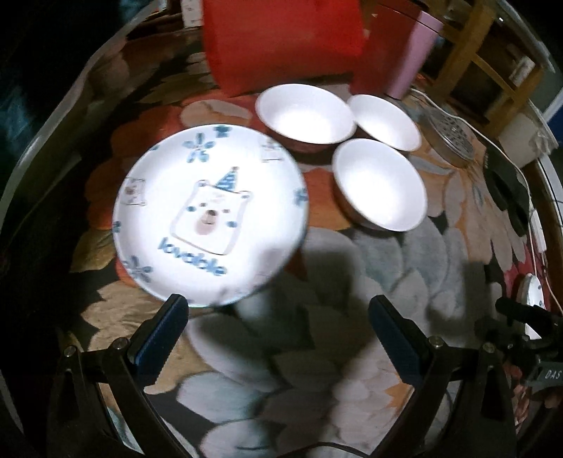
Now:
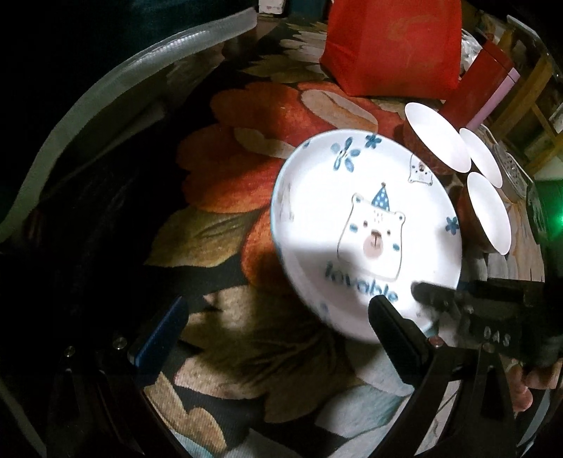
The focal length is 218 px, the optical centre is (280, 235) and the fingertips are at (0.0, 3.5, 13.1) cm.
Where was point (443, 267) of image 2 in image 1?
[280, 239]
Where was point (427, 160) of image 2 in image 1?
[281, 137]
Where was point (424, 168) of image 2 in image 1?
[275, 145]
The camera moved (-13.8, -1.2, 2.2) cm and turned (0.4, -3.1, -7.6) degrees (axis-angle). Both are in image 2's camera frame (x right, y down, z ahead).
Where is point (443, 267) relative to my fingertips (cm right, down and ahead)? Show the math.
Same point in image 1: (280, 239)
Lens distortion: too large to triangulate
Estimated depth ≈ 16.0 cm
Right of the camera ≈ 15.3 cm
Down from the camera ≈ 3.0 cm
Offset = (right, down, depth) - fingertips = (15.3, 3.0, 16.0) - (0.0, 3.5, 13.1) = (15.3, -0.5, 2.9) cm
Between the fingers? no
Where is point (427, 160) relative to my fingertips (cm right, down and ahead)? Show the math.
Same point in image 1: (281, 137)
Lens distortion: too large to triangulate
Estimated depth ≈ 19.2 cm
Right of the camera ≈ 16.4 cm
Down from the camera ≈ -8.4 cm
Offset = (right, down, depth) - fingertips = (16.4, -8.4, 19.2) - (0.0, 3.5, 13.1) = (16.4, -11.9, 6.1) cm
Between the fingers? no
